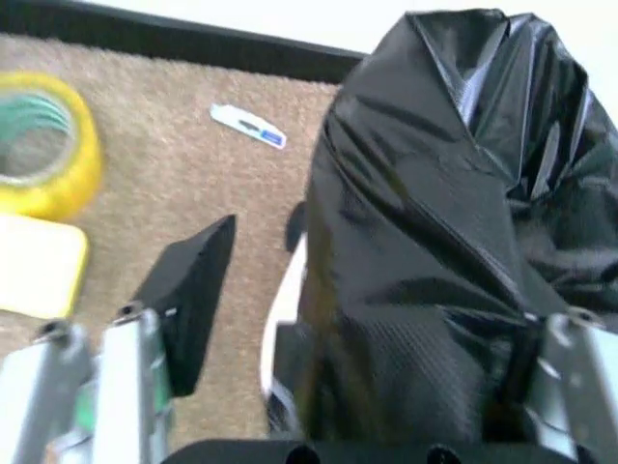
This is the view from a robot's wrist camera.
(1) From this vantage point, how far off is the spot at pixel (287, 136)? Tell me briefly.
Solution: Roughly 46.3 cm.
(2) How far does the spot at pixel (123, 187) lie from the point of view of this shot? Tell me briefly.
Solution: The spot at pixel (123, 187) sits about 37.6 cm away.
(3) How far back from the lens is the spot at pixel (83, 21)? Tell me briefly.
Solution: Depth: 38.5 cm.
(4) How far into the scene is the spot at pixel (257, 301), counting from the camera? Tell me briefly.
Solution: It's 38.6 cm away.
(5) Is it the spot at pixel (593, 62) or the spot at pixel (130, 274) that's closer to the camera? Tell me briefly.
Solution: Should be the spot at pixel (130, 274).
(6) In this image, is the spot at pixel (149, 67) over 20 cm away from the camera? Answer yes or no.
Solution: Yes
